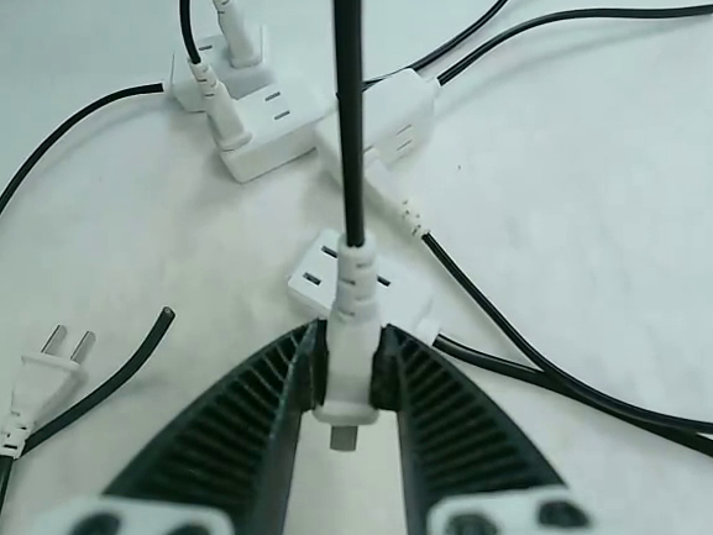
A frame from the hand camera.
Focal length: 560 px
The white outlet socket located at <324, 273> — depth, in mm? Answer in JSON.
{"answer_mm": 196}

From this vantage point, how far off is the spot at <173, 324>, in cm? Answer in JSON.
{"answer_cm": 22.6}

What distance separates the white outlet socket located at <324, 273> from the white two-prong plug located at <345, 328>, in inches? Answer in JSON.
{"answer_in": 2.7}

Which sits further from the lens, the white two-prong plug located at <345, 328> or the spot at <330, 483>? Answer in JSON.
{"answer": "spot at <330, 483>"}

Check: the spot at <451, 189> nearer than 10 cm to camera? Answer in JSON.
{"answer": false}

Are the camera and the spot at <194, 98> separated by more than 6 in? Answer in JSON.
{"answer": true}

